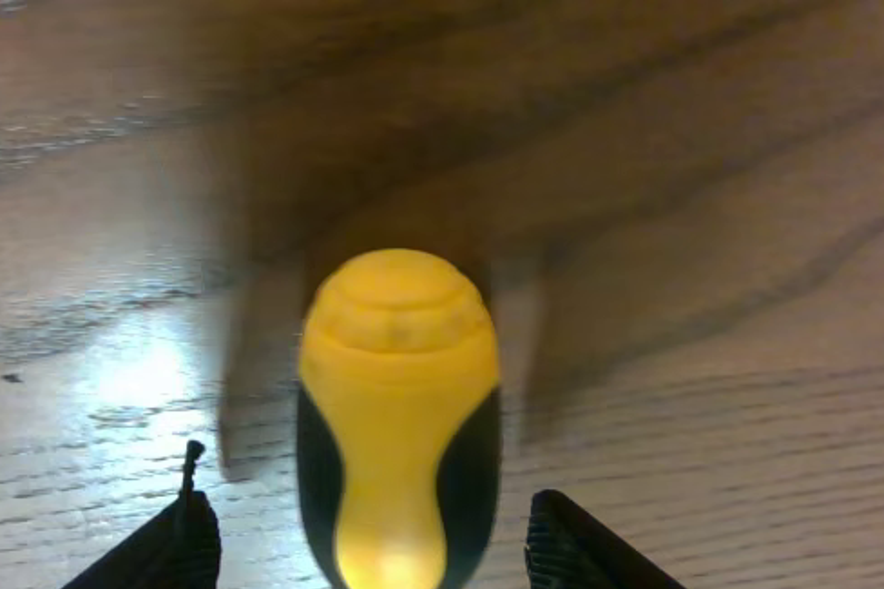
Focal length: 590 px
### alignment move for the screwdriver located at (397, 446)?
Approximately 0.004 m to the right and 0.030 m up.

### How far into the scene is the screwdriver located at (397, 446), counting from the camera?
The screwdriver located at (397, 446) sits about 0.068 m away.

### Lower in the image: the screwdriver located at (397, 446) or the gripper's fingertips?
In the image, the gripper's fingertips appear lower than the screwdriver located at (397, 446).

